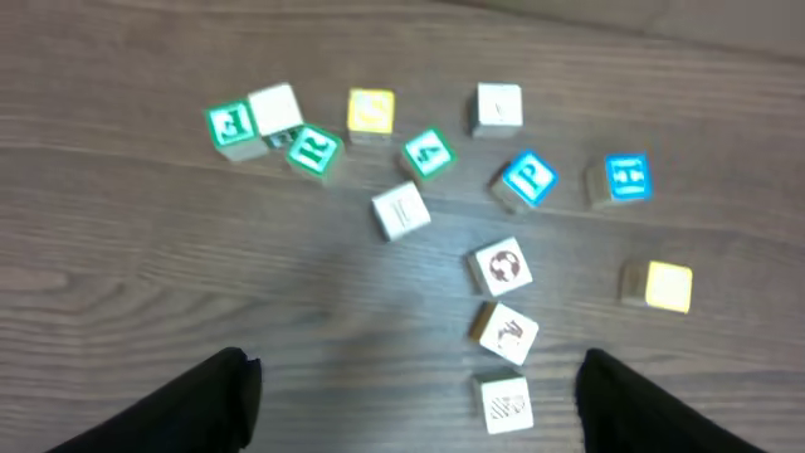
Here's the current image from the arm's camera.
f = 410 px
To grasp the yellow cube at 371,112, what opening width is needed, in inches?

1.2

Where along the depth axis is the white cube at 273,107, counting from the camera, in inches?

10.8

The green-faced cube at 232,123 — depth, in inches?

10.8

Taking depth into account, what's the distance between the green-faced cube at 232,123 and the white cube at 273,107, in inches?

1.2

